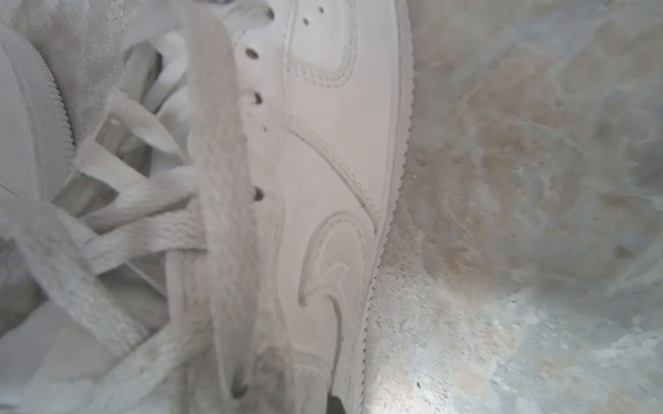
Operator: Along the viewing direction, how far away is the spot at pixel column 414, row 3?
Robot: 152 mm.
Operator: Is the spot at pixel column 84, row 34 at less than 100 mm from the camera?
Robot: No.
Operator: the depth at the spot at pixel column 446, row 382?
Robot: 149 mm.
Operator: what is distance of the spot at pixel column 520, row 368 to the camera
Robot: 139 mm.
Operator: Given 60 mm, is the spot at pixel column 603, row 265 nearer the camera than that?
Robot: No.
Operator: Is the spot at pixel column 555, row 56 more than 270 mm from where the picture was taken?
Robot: No.
